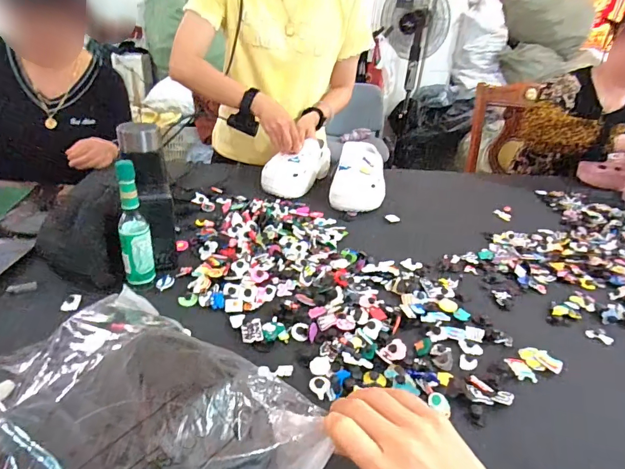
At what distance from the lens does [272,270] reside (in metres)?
0.62

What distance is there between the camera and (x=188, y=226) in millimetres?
729

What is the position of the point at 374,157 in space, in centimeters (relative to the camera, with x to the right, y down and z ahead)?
(14.4, -18.3, 93.2)

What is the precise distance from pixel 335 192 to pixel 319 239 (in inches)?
7.08

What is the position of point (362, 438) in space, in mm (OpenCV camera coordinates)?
(35, 148, 286)

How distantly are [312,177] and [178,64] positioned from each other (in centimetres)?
39.6

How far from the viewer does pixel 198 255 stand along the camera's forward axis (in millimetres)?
654

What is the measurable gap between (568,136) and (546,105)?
4.30 inches

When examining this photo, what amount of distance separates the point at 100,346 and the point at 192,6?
2.667 ft

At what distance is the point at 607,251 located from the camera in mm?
765

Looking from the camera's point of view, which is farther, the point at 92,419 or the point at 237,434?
the point at 237,434

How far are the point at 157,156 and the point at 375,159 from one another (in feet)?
1.67

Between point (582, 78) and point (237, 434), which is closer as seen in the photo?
point (237, 434)

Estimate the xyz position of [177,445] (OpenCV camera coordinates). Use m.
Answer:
(-0.092, 0.143, 0.262)

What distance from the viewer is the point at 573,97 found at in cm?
114.0

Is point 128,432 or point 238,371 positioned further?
point 238,371

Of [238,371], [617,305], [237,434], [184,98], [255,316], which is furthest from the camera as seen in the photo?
[184,98]

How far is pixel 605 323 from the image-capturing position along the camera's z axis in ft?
1.94

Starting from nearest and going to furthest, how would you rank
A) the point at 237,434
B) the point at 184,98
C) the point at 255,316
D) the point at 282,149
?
1. the point at 237,434
2. the point at 255,316
3. the point at 282,149
4. the point at 184,98

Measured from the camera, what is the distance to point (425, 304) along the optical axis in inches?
23.21

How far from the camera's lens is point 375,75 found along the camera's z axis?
8.394 ft

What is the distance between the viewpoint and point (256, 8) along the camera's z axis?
895 mm

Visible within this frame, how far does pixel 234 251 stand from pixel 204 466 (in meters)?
0.42
